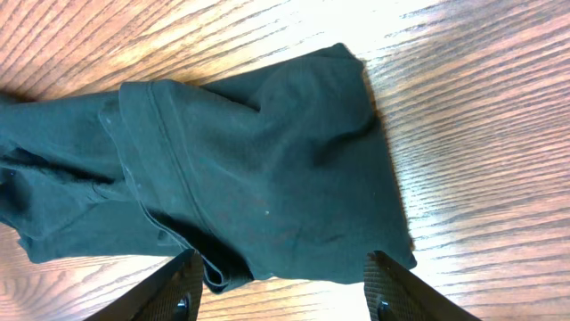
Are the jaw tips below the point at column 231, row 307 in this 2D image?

nope

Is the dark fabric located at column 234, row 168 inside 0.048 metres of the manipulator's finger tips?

nope

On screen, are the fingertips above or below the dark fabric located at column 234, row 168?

below

